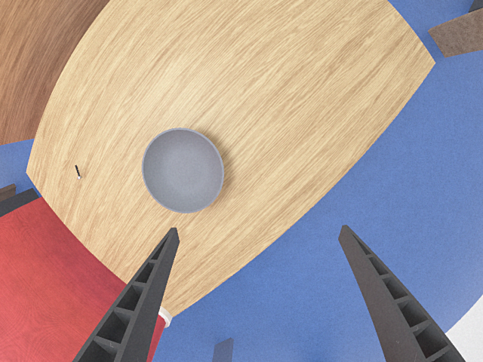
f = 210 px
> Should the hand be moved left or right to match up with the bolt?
Measured against the claw, the bolt lies left.
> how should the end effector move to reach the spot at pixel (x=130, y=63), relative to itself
My fingers reach the spot at pixel (x=130, y=63) once I move 8.1 inches left, 5.5 inches up and 10.1 inches forward.
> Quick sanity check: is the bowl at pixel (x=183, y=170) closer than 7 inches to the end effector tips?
no
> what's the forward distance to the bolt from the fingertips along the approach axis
Measured along the approach axis, the fingertips are short of the bolt by 8.7 inches.
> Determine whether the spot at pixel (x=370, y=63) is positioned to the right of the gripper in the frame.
yes
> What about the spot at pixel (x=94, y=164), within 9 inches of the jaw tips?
no
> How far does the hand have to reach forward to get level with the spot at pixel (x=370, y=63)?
Depth-wise, along the approach, the spot at pixel (x=370, y=63) lies in front of the fingers by 9.5 inches.
